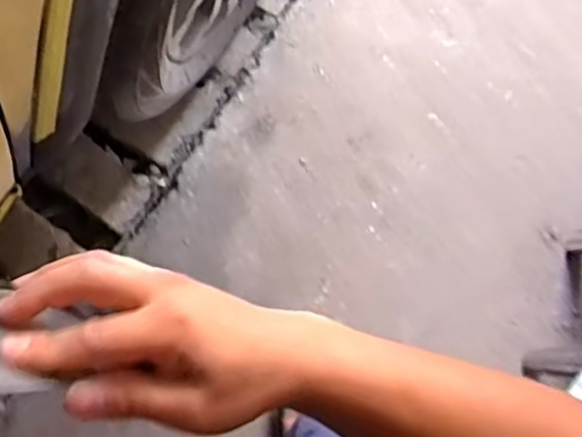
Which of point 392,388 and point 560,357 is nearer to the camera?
point 392,388

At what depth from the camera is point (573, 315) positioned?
4.198 ft

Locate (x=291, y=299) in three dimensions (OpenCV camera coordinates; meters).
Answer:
(-0.004, 0.133, 1.183)

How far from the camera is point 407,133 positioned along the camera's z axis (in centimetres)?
127.9

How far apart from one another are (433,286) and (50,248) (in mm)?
662

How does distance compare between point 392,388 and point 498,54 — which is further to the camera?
point 498,54

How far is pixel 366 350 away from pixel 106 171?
0.913 metres

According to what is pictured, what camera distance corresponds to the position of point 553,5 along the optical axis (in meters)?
1.391

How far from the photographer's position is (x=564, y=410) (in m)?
0.403

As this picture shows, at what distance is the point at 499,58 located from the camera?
1.354 m

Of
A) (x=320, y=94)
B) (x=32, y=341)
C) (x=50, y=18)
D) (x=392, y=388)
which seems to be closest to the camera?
(x=32, y=341)

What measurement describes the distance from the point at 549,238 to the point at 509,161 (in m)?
0.148

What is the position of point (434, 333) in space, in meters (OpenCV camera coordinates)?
(0.231, 0.190, 1.225)

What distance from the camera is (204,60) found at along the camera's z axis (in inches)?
45.70

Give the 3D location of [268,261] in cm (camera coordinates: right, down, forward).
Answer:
(-4.3, 7.2, 118.6)

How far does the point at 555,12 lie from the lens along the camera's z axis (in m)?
1.391

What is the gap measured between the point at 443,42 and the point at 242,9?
0.380 metres

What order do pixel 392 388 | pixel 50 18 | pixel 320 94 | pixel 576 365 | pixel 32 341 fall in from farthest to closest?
1. pixel 320 94
2. pixel 576 365
3. pixel 50 18
4. pixel 392 388
5. pixel 32 341

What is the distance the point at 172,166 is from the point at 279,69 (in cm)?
26.8

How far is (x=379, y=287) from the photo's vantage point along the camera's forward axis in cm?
121.4

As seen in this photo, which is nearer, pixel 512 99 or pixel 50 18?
pixel 50 18

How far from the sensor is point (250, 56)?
1303 millimetres

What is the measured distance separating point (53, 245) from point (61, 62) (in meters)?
0.661
